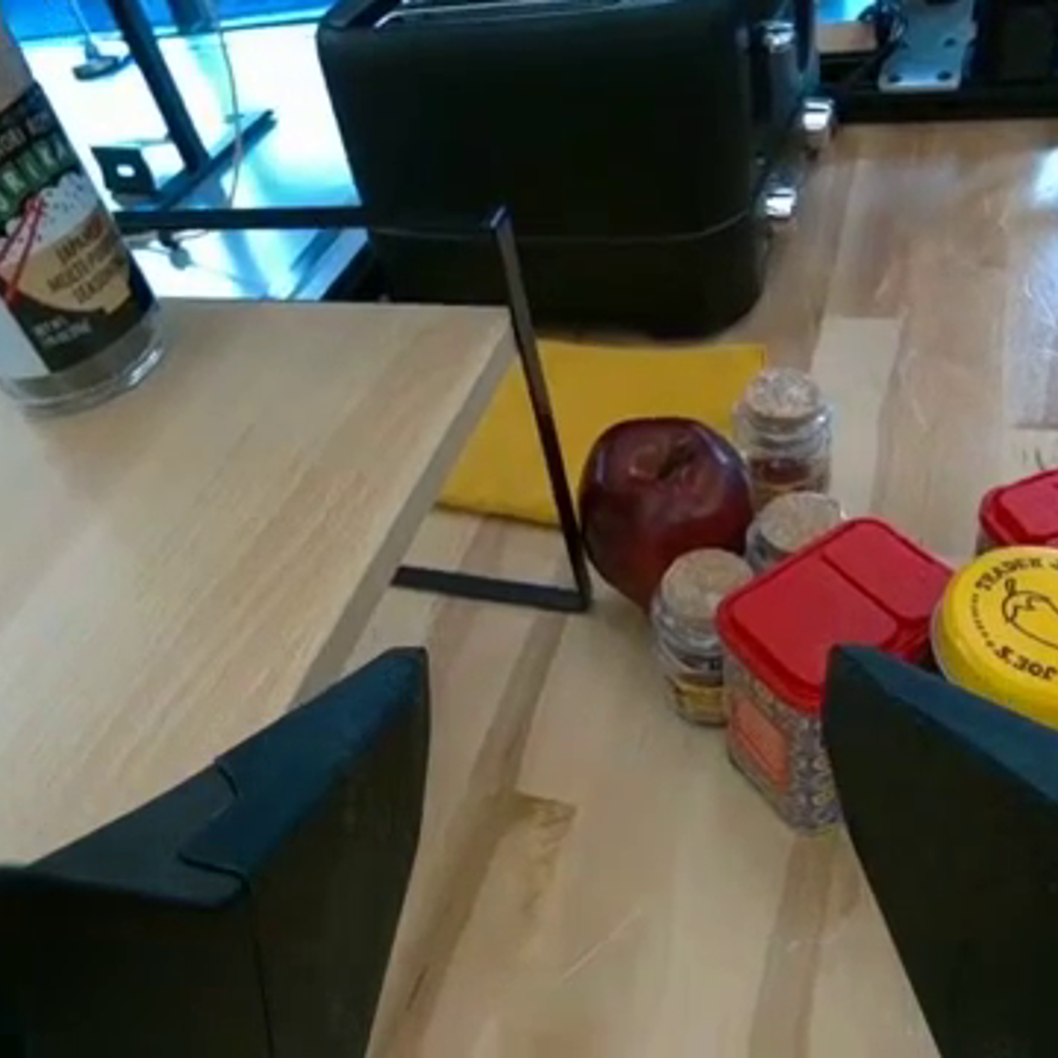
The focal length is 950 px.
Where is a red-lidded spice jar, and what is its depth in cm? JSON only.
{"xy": [850, 592], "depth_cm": 27.9}
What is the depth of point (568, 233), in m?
0.492
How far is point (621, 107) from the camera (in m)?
0.437
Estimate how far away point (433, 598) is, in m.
0.419
